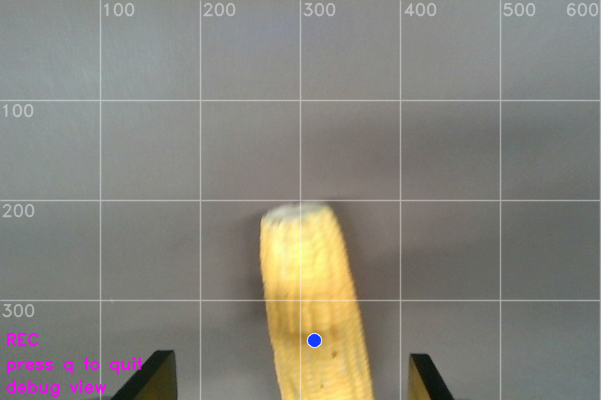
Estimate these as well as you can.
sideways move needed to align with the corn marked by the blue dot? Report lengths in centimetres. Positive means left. -0.8
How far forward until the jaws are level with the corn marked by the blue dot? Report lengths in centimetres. 2.8
